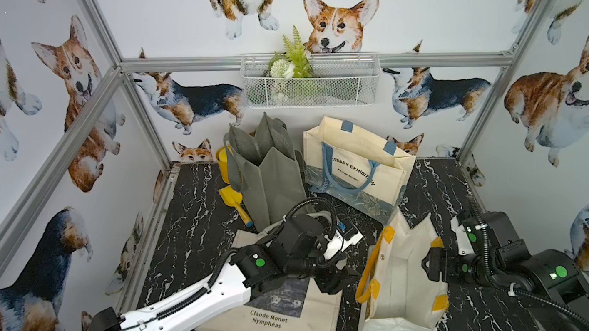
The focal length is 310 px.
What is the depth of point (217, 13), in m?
0.854
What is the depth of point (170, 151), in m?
1.217
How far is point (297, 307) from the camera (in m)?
0.860
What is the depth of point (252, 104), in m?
0.927
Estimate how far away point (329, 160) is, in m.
1.015
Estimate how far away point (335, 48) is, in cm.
93.6
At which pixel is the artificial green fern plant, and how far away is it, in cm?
(294, 62), 83.4 cm
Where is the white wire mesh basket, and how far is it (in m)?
(336, 79), 0.860 m
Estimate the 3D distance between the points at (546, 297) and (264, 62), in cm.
84.2
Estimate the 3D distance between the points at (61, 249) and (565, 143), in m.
1.254
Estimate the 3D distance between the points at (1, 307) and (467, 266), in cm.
84.9
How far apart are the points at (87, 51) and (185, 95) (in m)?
0.289
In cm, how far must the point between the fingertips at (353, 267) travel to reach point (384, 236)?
12.5
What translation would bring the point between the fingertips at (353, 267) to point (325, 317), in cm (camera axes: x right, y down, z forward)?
-5.3, 16.8, 13.3
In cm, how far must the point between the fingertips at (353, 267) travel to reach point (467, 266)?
23.3
